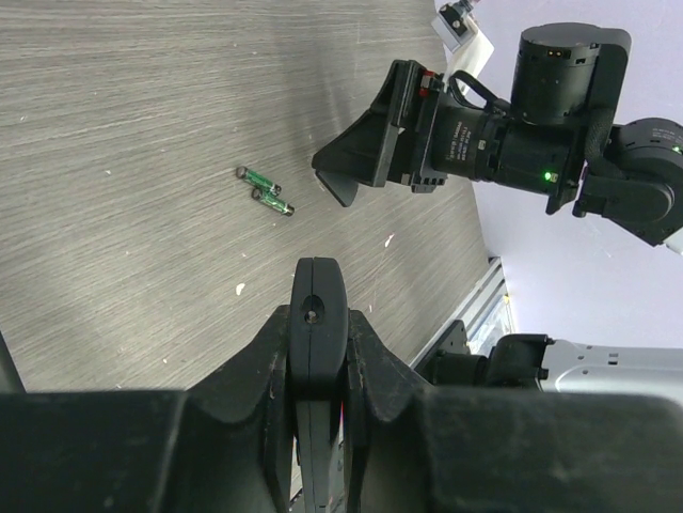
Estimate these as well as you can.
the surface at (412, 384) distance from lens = 3.3 inches
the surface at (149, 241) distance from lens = 12.2 inches
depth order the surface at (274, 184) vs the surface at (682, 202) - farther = the surface at (274, 184)
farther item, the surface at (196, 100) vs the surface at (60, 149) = the surface at (196, 100)
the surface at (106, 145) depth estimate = 11.4 inches
